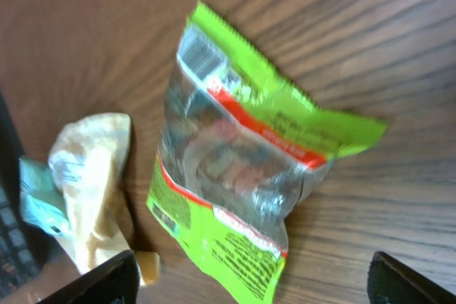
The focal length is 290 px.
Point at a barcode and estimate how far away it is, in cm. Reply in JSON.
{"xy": [203, 58], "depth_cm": 17.4}
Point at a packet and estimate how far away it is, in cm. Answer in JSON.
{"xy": [251, 144], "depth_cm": 16.8}
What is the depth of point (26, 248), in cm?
45.9
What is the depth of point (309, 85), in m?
0.159
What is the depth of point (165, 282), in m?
0.322
